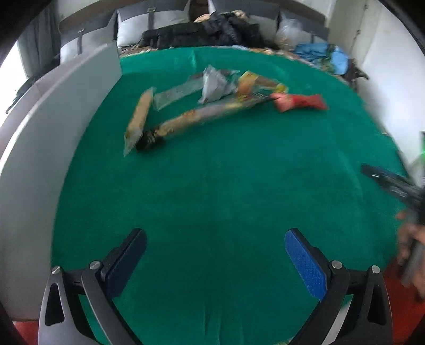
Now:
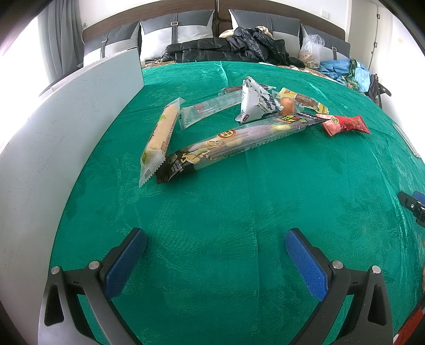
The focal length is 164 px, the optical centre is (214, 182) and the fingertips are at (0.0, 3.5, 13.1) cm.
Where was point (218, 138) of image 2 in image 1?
[182, 117]
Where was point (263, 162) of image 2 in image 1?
[219, 132]
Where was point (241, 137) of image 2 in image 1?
[199, 115]
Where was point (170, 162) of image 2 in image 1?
[146, 136]
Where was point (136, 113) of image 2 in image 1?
[117, 99]
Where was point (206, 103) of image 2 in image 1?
[175, 89]
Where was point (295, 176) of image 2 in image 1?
[245, 143]
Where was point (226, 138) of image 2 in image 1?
[188, 116]
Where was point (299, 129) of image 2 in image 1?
[247, 107]
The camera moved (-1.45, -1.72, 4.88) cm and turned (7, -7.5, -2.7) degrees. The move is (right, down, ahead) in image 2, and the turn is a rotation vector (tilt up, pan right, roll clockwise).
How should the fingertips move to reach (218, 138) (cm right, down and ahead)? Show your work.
Same point in image 1: (182, 117)
Lens distortion: too large to triangulate
Depth ≈ 14.8 cm
Right of the camera = (x - centre x) · depth / focal length = (218 - 214) · 14.8 / 164 = 0.4 cm
Down from the camera = (y - centre y) · depth / focal length = (138 - 182) · 14.8 / 164 = -4.0 cm
From the fingertips = (right, down, depth) - fingertips = (0.4, -4.0, 14.8) - (0.0, 3.5, 13.1) = (0.4, -7.5, 1.7) cm
Would the fingertips close on that exact spot? no
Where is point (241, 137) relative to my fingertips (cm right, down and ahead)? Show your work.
Same point in image 1: (199, 115)
Lens distortion: small
Without the rotation = (199, 115) rotated by (-7, 7.5, 2.7) degrees = (223, 137)
Disparity in x = 223 - 241 = -18 px
Pixels from centre = 223 - 214 = 9 px
Depth = (focal length · move right - pixels from centre · move ahead) / disparity = (164 · (-1.45) - 9 · 4.88) / (-18) = (-237.8 - 43.92) / (-18) = -281.72 / (-18) = 15.7 cm
Right of the camera = (x - centre x) · depth / focal length = (241 - 214) · 15.7 / 164 = 2.6 cm
Down from the camera = (y - centre y) · depth / focal length = (137 - 182) · 15.7 / 164 = -4.3 cm
From the fingertips = (right, down, depth) - fingertips = (2.6, -4.3, 15.7) - (0.0, 3.5, 13.1) = (2.6, -7.8, 2.6) cm
Would the fingertips close on that exact spot? no
